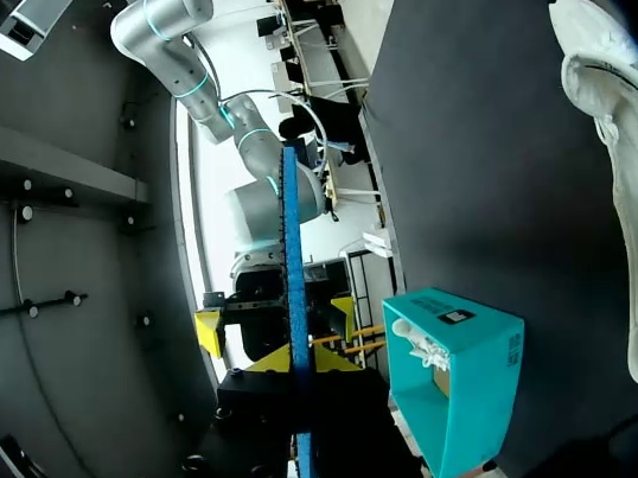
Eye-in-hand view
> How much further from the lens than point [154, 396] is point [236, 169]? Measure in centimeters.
107 cm
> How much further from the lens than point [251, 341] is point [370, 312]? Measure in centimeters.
282 cm
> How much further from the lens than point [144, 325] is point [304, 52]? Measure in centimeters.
84 cm
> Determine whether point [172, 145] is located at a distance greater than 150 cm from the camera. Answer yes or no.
yes
